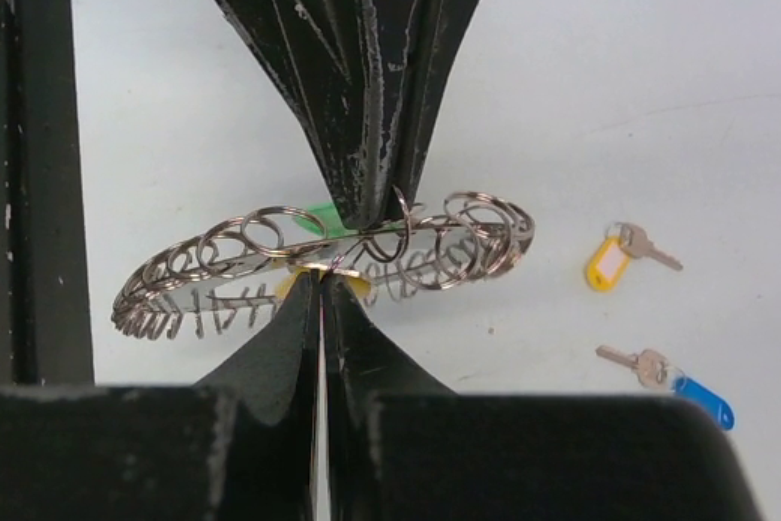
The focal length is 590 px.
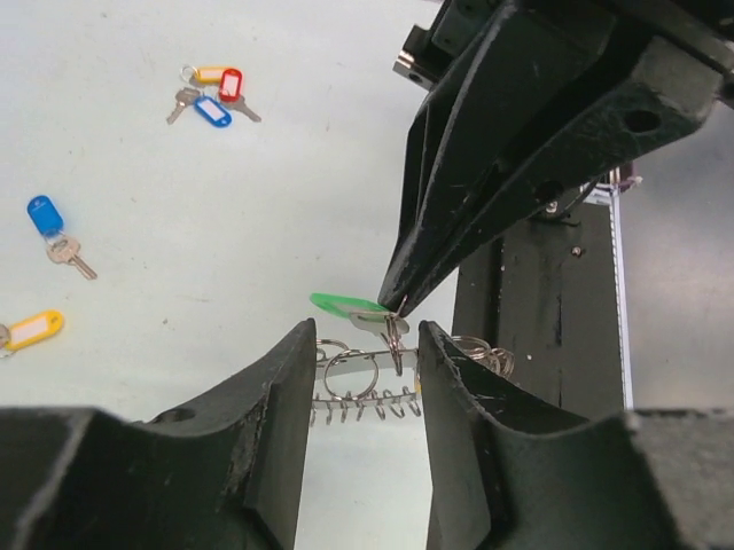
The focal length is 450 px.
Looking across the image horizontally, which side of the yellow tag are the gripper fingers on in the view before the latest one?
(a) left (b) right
a
